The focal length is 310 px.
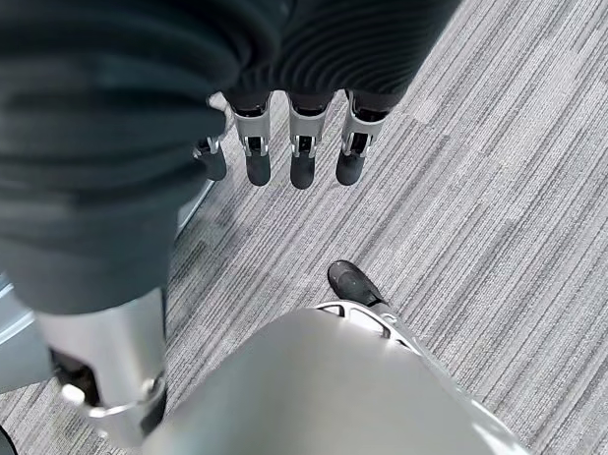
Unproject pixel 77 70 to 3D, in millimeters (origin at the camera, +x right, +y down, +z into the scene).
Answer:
(-30, -21, 40)

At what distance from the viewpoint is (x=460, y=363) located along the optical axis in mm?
538

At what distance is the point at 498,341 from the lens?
537mm

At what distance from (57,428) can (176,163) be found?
0.886 metres

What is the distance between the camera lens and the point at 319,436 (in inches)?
3.20

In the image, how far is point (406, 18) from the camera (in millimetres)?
67

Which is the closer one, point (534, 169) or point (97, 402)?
point (97, 402)

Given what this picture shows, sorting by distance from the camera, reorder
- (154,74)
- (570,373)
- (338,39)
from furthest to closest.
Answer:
(570,373) → (338,39) → (154,74)

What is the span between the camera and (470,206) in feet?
1.903

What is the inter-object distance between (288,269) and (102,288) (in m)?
0.553

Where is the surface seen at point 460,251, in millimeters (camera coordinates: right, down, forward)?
(277, 43, 569)

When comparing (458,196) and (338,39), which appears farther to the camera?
(458,196)

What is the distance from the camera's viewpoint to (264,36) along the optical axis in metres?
0.062

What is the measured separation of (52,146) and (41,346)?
592 millimetres

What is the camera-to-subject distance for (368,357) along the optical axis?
0.124m

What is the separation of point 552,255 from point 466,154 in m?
0.222

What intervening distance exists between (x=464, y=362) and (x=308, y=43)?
604mm

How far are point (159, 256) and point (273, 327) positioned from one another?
0.285ft

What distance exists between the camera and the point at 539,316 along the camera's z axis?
53.6 cm

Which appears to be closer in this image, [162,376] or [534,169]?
[162,376]

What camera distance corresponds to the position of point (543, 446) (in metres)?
0.503

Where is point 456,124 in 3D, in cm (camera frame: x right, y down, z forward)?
(28.0, -19.0, 60.7)

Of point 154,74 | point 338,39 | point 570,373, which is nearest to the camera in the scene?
point 154,74
